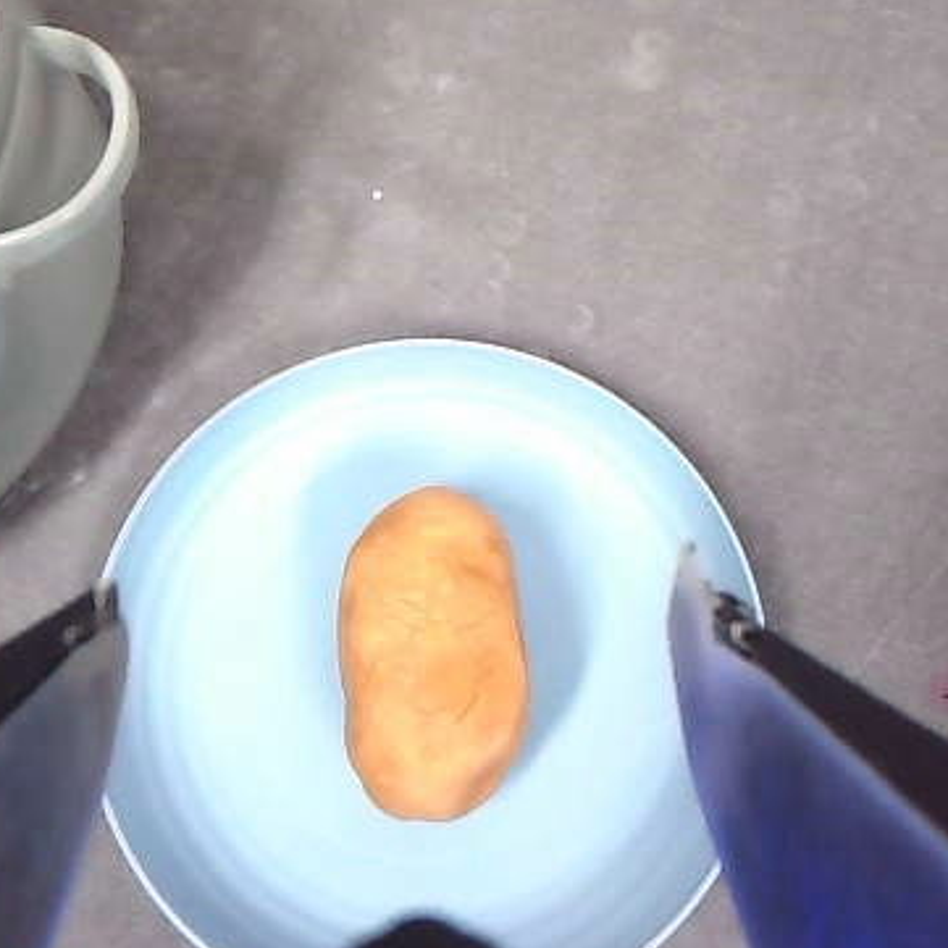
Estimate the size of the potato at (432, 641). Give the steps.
Real span ≈ 8.8 cm
Edge pixels: (420, 489), (446, 817)
Span in pixels = √((446 − 420)² + (817 − 489)²) = 329 px
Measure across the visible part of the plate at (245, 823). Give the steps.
Real span ≈ 17.1 cm
Edge pixels: (430, 340), (430, 915)
Span in pixels = 915 − 340 = 575 px
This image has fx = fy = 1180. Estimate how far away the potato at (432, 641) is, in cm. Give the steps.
Distance = focal length × real span / span in pixels = 1180 × 8.8 / 329 = 31.6 cm
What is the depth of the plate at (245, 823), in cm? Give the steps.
Distance = focal length × real span / span in pixels = 1180 × 17.1 / 575 = 35.1 cm
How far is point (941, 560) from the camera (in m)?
0.37
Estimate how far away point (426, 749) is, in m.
0.30
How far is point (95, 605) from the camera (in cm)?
12.1
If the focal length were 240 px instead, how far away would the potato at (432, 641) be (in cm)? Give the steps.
Distance = focal length × real span / span in pixels = 240 × 8.8 / 329 = 6.4 cm
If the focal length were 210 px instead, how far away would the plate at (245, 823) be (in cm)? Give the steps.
Distance = focal length × real span / span in pixels = 210 × 17.1 / 575 = 6.2 cm
